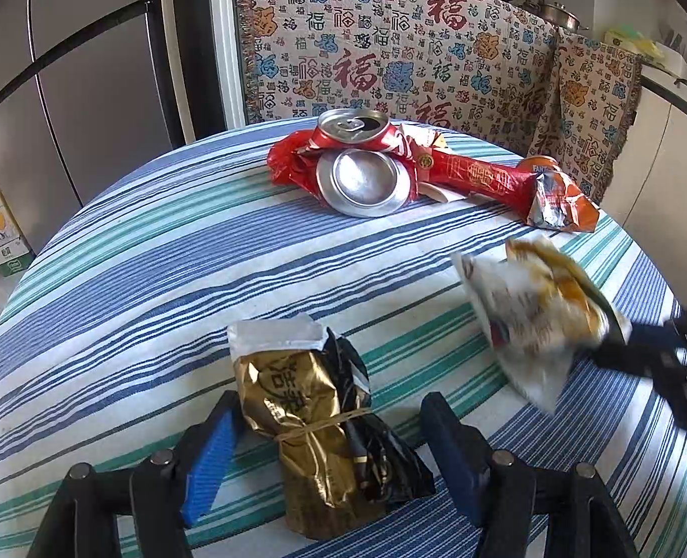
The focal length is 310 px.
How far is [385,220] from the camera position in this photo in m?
0.219

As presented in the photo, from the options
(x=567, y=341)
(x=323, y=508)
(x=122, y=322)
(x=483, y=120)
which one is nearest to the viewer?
(x=323, y=508)

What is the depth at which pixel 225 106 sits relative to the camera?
67.5 centimetres

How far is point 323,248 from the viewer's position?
19.3cm

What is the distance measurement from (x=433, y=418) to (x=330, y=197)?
0.158 m

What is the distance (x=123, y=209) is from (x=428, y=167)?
275mm

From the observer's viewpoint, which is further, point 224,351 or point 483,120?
point 483,120

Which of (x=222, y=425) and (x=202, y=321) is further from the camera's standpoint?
(x=202, y=321)

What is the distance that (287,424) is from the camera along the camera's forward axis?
95mm

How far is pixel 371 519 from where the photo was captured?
0.262 ft

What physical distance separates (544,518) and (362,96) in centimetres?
91.8

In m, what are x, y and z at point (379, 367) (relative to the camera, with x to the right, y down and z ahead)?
(0.016, 0.040, 0.135)

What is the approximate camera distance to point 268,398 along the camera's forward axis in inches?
3.90

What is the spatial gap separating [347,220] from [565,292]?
0.150 meters

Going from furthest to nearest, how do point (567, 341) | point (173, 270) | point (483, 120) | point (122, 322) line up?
point (483, 120)
point (173, 270)
point (122, 322)
point (567, 341)

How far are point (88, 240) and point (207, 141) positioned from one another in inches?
8.12

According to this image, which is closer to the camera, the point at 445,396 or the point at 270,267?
the point at 445,396

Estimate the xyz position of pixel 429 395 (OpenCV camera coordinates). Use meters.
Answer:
(0.034, 0.044, 0.110)

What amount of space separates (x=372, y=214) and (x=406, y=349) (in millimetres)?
108

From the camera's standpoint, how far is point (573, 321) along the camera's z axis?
114mm

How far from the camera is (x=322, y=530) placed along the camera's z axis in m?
0.076

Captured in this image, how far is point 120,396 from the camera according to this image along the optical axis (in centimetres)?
11.2

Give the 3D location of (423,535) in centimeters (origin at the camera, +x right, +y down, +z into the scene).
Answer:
(3.1, 9.3, 8.1)
